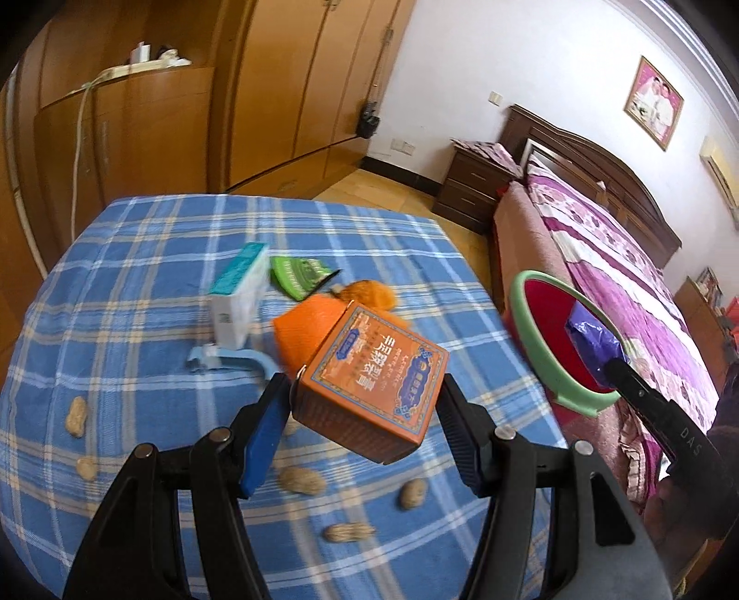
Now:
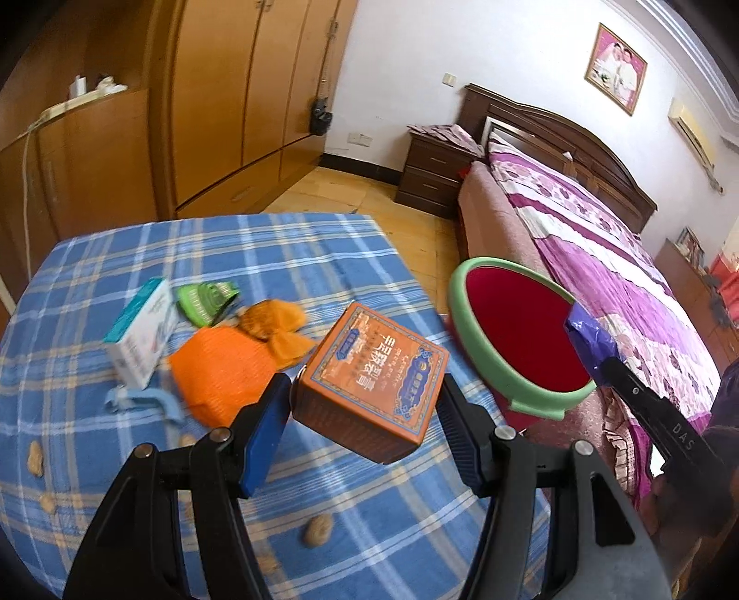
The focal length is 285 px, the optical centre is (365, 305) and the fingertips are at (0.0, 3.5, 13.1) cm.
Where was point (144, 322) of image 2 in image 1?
[249, 281]
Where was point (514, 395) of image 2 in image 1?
[561, 390]
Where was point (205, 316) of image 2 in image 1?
[298, 288]
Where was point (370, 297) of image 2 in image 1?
[445, 292]
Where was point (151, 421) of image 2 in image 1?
[240, 384]
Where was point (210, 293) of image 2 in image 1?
[302, 267]
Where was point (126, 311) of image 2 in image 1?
[230, 268]
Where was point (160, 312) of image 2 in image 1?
[259, 275]
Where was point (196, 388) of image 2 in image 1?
[308, 351]
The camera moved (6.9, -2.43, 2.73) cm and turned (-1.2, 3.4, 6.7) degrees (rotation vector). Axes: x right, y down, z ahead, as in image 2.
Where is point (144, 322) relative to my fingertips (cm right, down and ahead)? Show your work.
Same point in image 1: (249, 281)
Lens distortion: too large to triangulate
Estimated depth ~ 17.0 cm
Right of the camera ~ -17.1 cm
Down from the camera ~ 1.3 cm
From the fingertips = (right, down, depth) - fingertips = (-17.1, 1.3, 17.0) - (0.0, 3.5, 13.1) = (-17.1, -2.2, 3.9) cm
Between the fingers? no
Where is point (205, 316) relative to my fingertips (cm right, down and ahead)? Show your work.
Same point in image 1: (298, 288)
Lens distortion: too large to triangulate
Estimated depth ~ 23.9 cm
Right of the camera ~ -15.2 cm
Down from the camera ~ 1.1 cm
From the fingertips = (right, down, depth) - fingertips = (-15.2, 1.1, 23.9) - (0.0, 3.5, 13.1) = (-15.2, -2.4, 10.8) cm
Between the fingers? no
